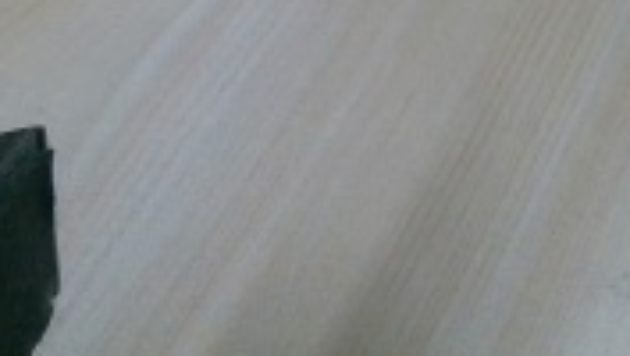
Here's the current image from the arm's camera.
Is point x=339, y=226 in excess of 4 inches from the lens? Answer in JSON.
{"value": true}
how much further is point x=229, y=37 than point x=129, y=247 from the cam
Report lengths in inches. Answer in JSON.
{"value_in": 0.9}
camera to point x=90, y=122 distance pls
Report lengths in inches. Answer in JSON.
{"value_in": 6.4}
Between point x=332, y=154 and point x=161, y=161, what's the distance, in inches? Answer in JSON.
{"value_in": 1.4}
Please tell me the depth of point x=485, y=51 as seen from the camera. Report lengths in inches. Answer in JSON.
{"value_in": 7.1}
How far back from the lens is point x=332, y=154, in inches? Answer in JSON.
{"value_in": 6.5}
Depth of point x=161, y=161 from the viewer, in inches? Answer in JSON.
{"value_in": 6.3}
